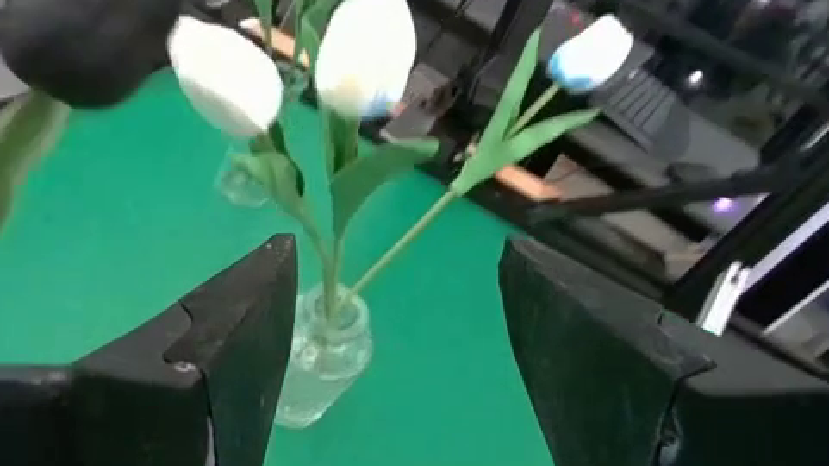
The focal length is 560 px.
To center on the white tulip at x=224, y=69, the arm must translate left.
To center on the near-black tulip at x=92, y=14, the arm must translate left.
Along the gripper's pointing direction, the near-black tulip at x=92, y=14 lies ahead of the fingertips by 2.4 centimetres.
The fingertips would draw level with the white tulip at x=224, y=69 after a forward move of 8.2 centimetres.
